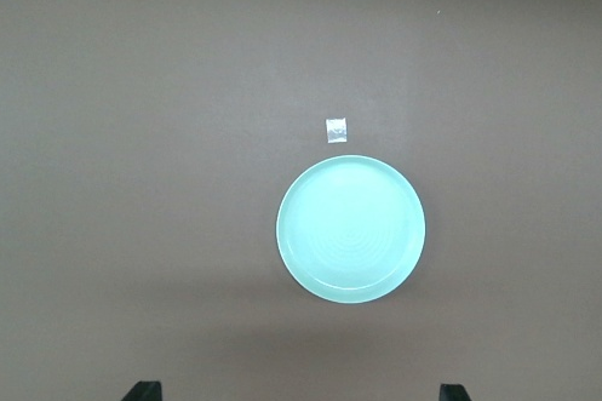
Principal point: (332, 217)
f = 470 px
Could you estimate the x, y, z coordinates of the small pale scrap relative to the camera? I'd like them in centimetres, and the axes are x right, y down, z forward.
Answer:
(0.4, -11.3, 58.8)
